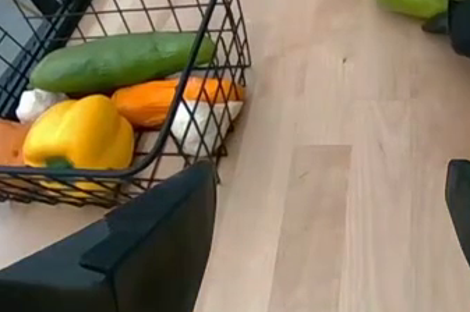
**Question:** How far away from the fingertips is the yellow pepper at (81, 133)? Use a full sentence.
**Answer:** The gap between the jaw tips and the yellow pepper at (81, 133) is about 29.2 cm.

